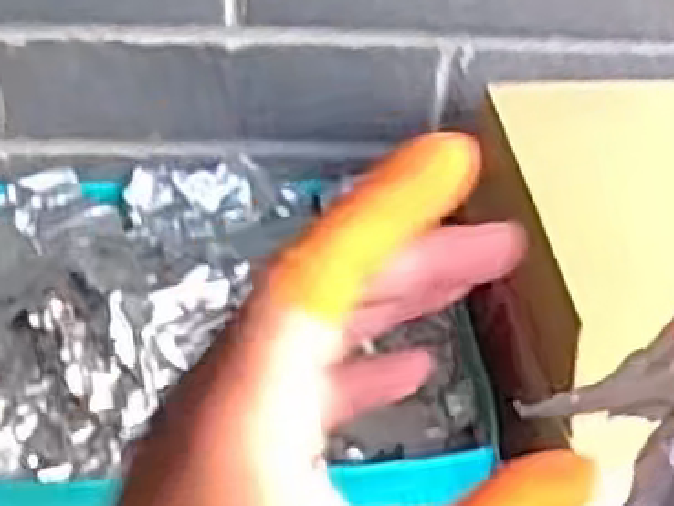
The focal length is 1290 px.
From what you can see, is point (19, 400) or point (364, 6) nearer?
point (19, 400)

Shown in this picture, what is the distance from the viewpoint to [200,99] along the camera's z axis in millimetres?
671

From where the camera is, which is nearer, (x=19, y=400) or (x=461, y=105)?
(x=19, y=400)

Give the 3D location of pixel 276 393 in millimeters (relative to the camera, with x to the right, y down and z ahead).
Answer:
(-11, 26, 243)

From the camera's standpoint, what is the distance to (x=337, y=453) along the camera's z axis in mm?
543

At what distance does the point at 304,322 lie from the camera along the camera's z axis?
0.820ft

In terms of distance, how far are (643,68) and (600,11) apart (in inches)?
1.66

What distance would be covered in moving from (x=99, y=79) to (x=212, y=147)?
68 mm

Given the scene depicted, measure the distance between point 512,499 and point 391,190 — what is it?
2.65 inches

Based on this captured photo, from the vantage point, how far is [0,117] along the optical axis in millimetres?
672

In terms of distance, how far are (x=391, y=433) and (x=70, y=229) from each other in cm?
20.7

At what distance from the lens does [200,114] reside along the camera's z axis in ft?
2.216

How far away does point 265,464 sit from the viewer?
0.778ft

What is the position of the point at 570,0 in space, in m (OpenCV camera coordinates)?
(0.119, -0.128, 0.655)

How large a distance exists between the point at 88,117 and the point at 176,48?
6.2cm

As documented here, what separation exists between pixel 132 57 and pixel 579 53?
0.231 meters

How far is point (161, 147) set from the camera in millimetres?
688

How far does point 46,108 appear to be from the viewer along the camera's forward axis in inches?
26.45

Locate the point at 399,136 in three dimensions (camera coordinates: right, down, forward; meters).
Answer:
(0.033, -0.063, 0.692)

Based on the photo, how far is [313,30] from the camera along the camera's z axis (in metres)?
0.656
